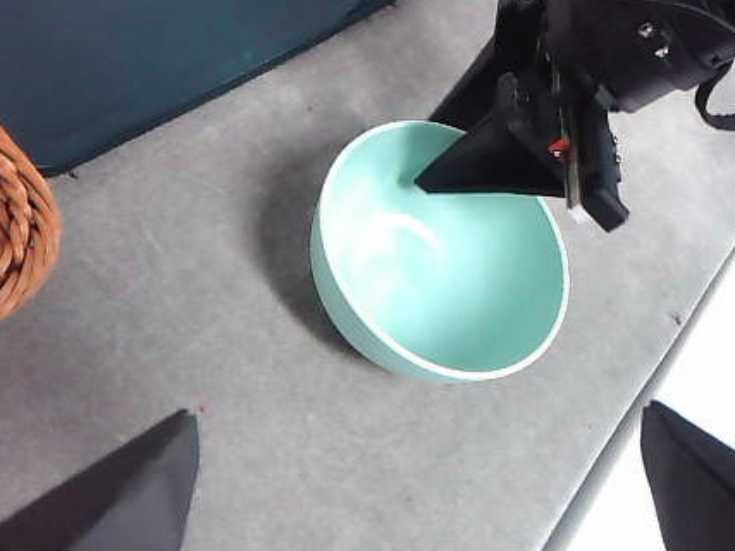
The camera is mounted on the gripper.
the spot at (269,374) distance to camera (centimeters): 33.3
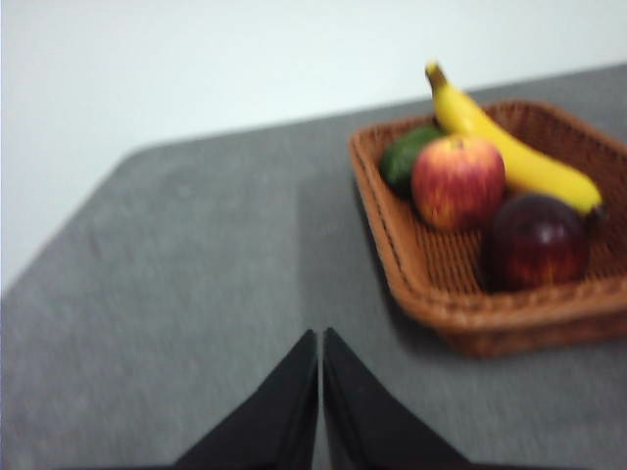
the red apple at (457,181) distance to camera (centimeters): 31.7
